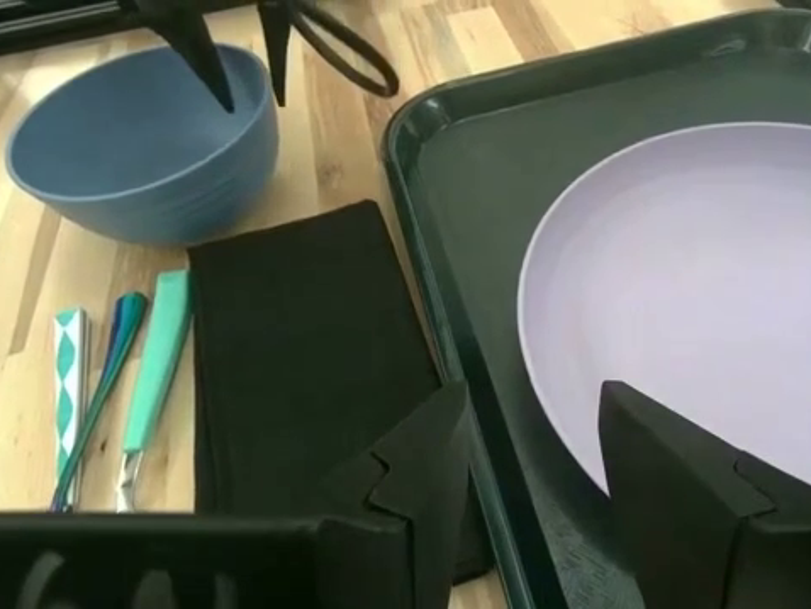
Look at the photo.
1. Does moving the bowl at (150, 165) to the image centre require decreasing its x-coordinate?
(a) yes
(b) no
b
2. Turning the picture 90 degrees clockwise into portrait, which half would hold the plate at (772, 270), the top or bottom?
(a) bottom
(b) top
a
